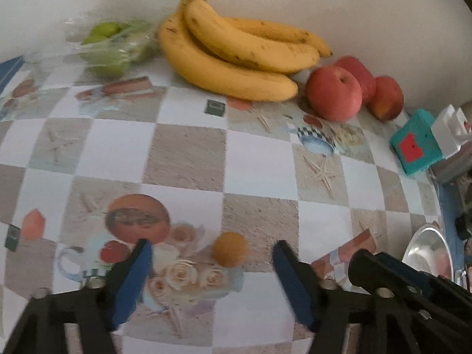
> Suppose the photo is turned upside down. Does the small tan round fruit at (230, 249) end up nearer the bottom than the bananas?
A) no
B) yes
A) no
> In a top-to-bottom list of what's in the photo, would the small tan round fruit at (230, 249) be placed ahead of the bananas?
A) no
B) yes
A) no
